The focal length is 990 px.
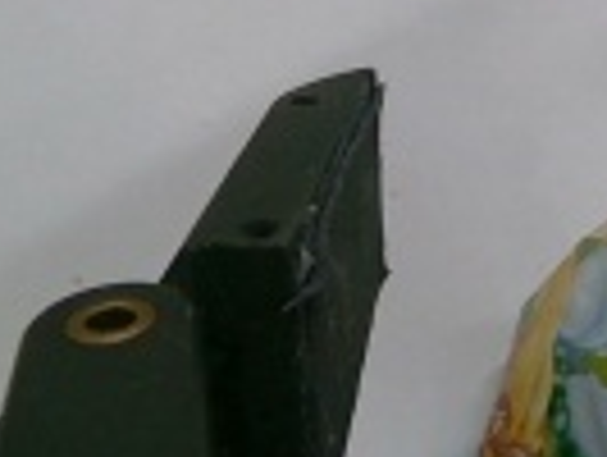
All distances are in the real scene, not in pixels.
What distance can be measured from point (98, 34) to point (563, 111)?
0.16 m

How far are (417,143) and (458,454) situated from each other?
4.05 inches

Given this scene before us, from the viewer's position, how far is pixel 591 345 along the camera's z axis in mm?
217

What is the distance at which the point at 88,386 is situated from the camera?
0.228 ft

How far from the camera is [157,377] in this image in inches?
2.75

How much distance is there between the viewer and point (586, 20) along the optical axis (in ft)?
1.19

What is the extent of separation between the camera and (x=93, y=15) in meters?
0.33

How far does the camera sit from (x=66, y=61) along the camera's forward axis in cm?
32.4

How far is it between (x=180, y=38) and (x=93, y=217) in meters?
0.07

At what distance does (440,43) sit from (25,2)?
0.14 meters

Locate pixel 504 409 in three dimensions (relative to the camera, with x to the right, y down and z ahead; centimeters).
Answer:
(5.0, 4.4, 24.3)

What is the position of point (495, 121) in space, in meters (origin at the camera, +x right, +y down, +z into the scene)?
(0.066, -0.037, 0.334)

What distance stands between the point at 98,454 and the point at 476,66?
0.30 m

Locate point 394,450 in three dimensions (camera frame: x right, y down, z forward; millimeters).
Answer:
(26, 60, 275)

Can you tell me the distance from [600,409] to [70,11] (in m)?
0.21

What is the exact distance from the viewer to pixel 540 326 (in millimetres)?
239

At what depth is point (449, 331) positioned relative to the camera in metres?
0.29

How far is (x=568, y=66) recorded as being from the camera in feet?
1.15
